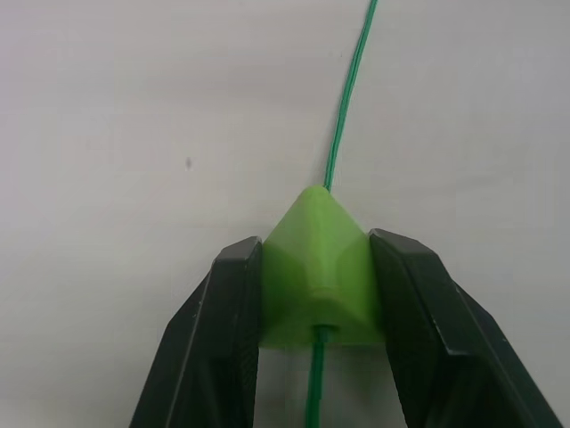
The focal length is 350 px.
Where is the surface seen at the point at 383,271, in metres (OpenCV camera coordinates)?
(0.022, 0.013, 0.079)

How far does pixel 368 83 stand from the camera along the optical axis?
12.6cm

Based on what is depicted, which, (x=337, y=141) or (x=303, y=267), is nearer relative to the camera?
(x=303, y=267)

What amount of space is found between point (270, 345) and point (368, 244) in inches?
1.36

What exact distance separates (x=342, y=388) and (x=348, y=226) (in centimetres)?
3.9

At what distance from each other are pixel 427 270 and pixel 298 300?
1.03 inches

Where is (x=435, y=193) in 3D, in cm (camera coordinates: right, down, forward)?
(4.6, -0.6, 10.7)

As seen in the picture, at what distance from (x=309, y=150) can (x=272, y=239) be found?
0.126ft

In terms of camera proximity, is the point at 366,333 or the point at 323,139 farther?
the point at 323,139

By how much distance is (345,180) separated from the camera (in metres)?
0.112

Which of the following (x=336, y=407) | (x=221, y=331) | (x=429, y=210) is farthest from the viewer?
(x=429, y=210)

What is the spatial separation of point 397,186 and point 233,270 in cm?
6.2

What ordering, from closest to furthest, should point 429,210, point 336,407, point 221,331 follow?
point 221,331
point 336,407
point 429,210

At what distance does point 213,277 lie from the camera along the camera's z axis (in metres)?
0.071

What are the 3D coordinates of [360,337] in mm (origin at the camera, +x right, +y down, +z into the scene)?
(17, 28, 79)

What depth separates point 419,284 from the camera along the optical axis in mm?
65

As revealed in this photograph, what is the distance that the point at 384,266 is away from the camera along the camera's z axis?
0.079m

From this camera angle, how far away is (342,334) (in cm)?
7.9

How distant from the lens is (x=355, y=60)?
12.9 cm

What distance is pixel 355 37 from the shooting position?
0.440 feet

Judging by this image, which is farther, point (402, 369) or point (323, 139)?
point (323, 139)

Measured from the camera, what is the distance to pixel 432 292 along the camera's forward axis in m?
0.063

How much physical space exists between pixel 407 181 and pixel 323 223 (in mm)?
40
